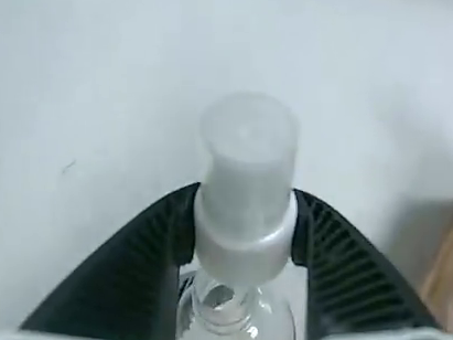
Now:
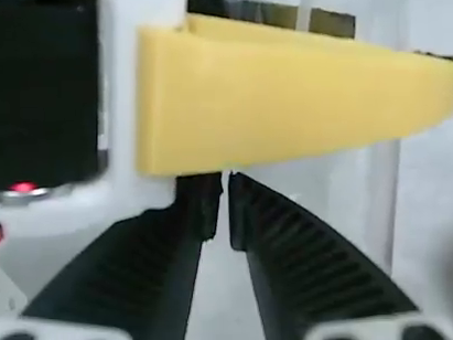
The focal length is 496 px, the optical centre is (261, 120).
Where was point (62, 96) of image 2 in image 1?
out of view
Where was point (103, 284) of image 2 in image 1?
on the gripper
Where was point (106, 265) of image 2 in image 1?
on the gripper
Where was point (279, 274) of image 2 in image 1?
on the gripper
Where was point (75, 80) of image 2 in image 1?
out of view
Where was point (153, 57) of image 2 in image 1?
out of view
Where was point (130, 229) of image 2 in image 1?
on the gripper
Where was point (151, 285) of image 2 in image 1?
on the gripper
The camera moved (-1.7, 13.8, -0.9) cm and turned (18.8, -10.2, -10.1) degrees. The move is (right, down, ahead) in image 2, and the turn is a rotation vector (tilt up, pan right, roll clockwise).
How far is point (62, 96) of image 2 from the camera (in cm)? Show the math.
Same point in image 1: out of view, so can't triangulate
Estimated depth ≈ 7.8 cm
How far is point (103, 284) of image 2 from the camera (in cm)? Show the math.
Same point in image 1: it moves with the camera, so can't triangulate
Estimated depth ≈ 9.1 cm
